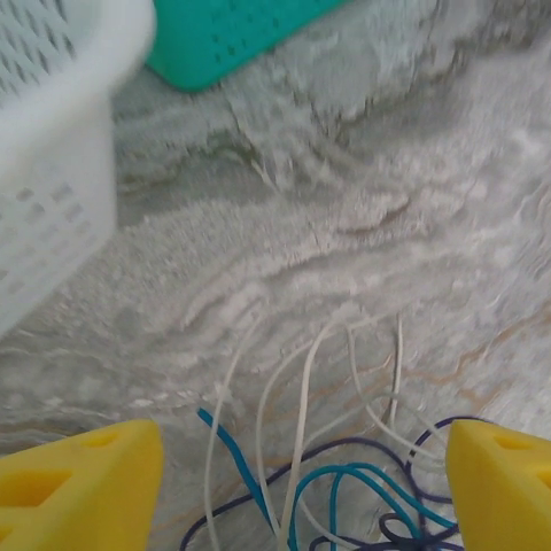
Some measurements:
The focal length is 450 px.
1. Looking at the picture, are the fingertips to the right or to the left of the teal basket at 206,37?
right
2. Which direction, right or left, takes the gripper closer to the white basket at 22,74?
left
